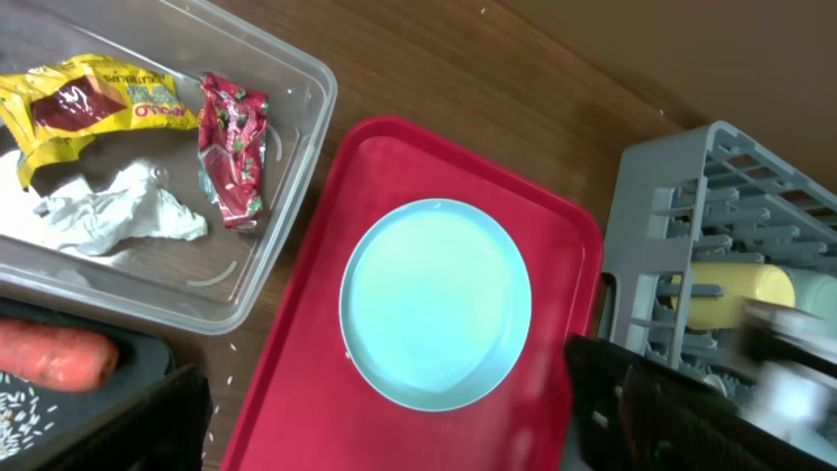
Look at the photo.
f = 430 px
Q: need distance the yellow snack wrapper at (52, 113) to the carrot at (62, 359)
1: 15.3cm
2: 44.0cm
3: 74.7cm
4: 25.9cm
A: 1
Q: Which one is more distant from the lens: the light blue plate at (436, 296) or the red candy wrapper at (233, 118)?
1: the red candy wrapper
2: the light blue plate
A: 2
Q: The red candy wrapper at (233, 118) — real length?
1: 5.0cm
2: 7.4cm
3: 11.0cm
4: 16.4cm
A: 3
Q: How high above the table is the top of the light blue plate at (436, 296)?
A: 1.8cm
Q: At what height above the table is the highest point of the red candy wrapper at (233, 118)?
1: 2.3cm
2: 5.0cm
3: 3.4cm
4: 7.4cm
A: 3
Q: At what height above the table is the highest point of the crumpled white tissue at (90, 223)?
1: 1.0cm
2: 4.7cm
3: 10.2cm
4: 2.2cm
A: 4
